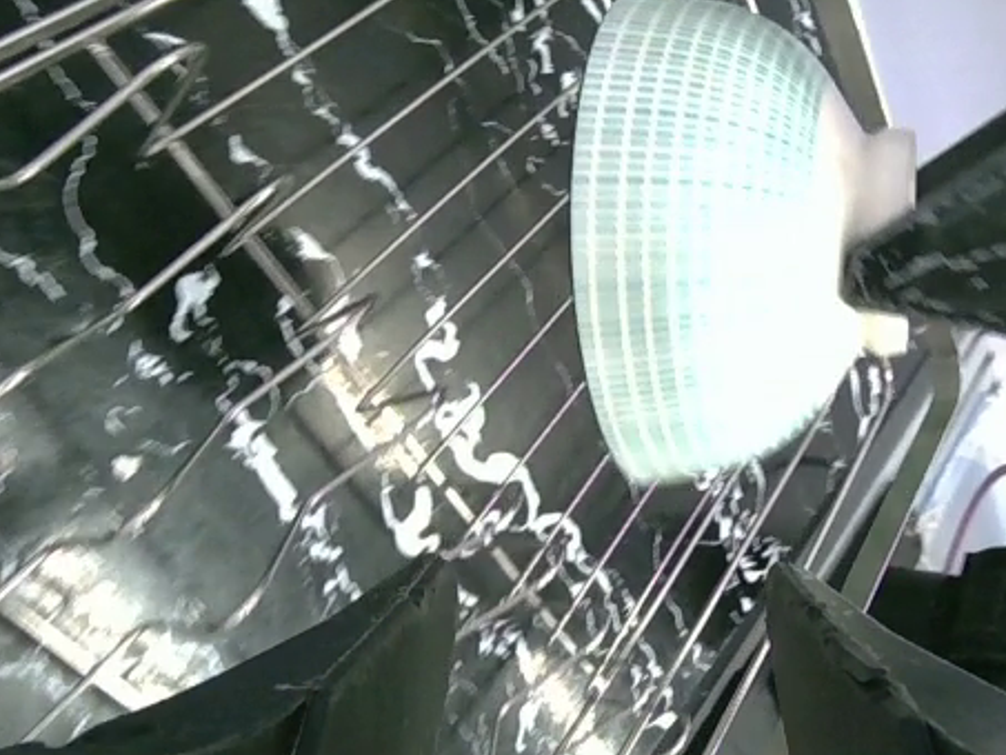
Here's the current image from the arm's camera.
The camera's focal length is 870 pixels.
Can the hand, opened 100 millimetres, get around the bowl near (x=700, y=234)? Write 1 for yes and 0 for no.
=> 1
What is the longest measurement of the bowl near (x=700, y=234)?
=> Approximately 93 millimetres.
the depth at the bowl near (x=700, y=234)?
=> Approximately 156 millimetres.
